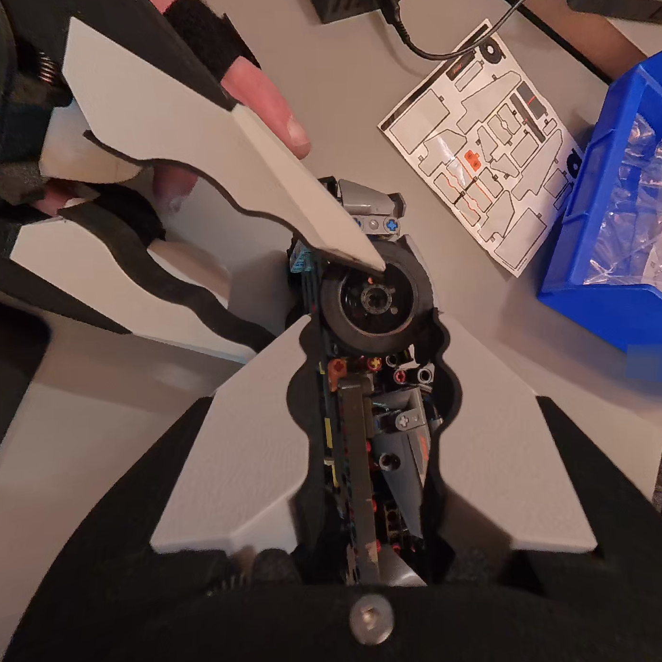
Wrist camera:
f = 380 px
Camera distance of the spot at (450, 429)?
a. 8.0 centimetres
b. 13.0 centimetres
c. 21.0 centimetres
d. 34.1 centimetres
a
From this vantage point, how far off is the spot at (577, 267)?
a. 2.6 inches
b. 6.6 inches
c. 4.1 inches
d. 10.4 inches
d
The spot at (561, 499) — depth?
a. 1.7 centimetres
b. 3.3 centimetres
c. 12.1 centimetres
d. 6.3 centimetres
d
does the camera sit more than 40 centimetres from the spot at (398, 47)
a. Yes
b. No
b
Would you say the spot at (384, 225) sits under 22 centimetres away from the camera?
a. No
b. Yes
b
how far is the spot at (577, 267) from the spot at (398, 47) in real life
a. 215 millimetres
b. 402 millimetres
a
